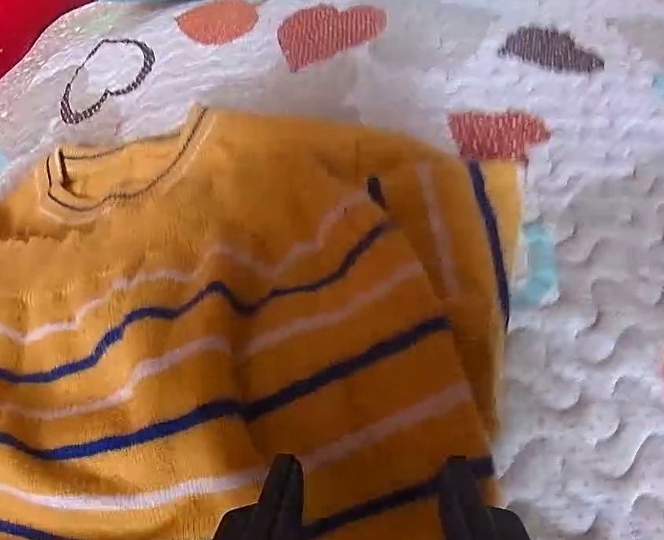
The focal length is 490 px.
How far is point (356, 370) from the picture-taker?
145mm

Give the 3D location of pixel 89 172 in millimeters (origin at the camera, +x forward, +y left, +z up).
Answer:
(299, 165, 71)

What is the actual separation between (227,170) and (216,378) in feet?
0.386

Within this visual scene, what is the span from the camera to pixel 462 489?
0.292 feet

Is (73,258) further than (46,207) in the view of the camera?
No

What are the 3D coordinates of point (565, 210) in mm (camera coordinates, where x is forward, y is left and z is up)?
(208, -108, 31)

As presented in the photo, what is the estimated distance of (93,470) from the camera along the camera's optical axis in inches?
5.42

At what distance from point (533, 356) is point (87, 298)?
17.9 cm

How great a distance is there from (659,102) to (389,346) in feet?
0.826

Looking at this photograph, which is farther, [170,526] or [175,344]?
[175,344]

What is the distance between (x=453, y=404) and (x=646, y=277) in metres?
0.117

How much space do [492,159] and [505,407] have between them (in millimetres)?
134

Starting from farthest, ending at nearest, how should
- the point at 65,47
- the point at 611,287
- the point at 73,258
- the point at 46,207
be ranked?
the point at 65,47 → the point at 46,207 → the point at 73,258 → the point at 611,287

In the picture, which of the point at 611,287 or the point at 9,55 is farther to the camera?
the point at 9,55

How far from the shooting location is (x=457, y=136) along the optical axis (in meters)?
0.256

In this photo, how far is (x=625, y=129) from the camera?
0.773ft

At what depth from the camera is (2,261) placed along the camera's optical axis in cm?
21.6

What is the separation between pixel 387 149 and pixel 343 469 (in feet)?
0.490

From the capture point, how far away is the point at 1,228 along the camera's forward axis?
0.289 meters

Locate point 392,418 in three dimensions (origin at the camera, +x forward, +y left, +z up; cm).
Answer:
(13.5, -1.7, -4.3)

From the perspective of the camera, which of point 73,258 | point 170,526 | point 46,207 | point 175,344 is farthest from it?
point 46,207

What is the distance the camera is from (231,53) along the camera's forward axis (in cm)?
36.8

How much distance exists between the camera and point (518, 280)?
0.191 metres
